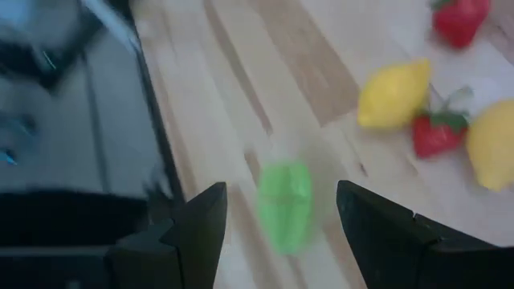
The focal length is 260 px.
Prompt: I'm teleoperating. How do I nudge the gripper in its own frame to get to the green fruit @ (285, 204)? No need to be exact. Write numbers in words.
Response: one centimetre right / six centimetres down / nine centimetres forward

